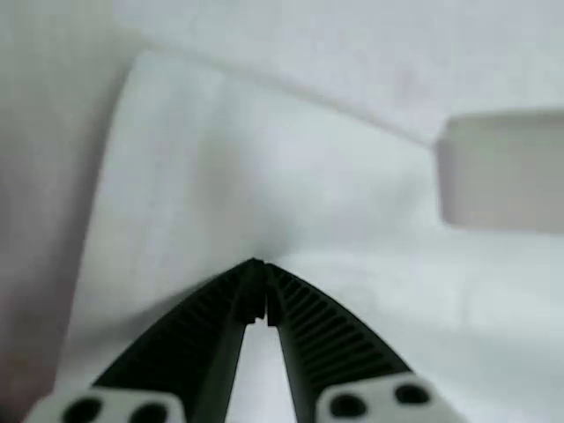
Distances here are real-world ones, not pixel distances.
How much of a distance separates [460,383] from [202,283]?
98 mm

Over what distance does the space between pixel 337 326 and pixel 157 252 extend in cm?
6.0

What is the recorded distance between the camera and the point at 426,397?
0.07 metres

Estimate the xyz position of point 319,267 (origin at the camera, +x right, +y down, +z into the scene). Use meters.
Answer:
(0.012, 0.018, 0.128)

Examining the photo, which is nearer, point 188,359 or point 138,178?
point 188,359

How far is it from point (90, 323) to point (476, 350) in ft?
0.43

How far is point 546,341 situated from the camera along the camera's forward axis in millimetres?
135

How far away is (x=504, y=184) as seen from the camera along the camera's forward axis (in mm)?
116

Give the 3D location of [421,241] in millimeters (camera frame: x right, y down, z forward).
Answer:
(43, 9, 123)

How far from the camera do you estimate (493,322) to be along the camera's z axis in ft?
0.44

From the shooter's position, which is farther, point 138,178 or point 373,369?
point 138,178

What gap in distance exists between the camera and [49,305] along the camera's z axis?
0.13 metres

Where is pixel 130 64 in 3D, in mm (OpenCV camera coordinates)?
(-40, -39, 105)

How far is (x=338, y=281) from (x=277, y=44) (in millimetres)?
74

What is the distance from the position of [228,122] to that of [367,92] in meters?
0.04

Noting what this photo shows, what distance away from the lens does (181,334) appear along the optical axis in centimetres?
9.4

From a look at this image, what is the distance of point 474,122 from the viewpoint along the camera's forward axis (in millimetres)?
110

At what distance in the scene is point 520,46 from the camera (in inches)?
4.03

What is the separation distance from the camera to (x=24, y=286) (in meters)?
0.12
